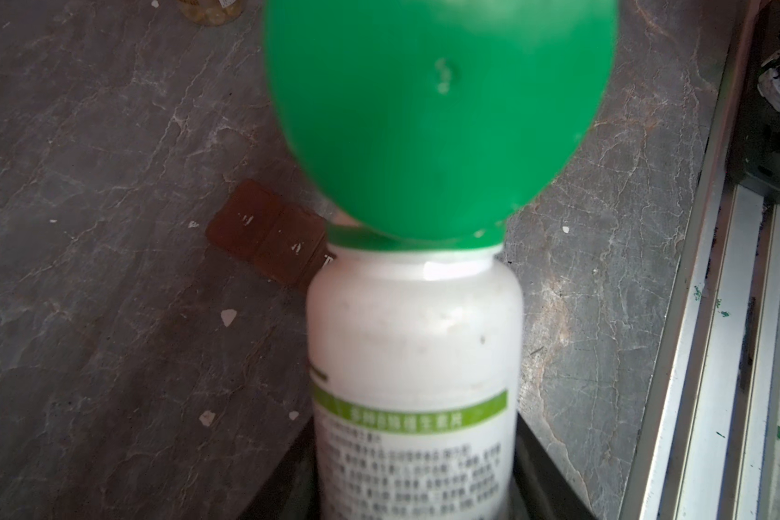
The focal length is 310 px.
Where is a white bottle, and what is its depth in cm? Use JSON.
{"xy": [415, 316], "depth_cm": 5.4}
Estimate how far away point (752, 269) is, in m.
0.21
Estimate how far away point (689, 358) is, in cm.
19.3
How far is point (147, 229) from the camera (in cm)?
19.0
